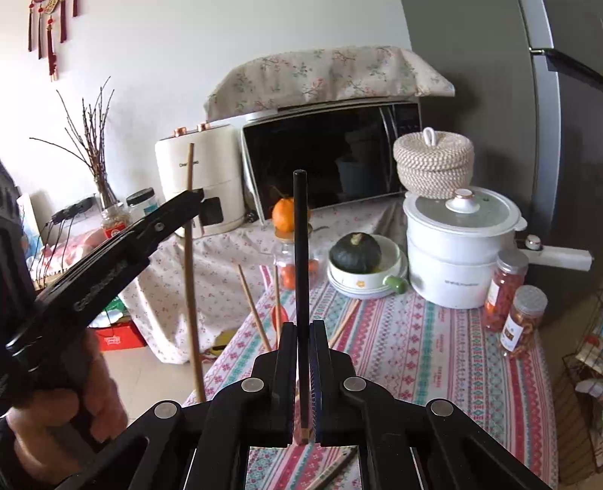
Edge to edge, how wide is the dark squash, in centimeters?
about 11.0 centimeters
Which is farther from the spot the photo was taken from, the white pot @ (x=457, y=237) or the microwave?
the microwave
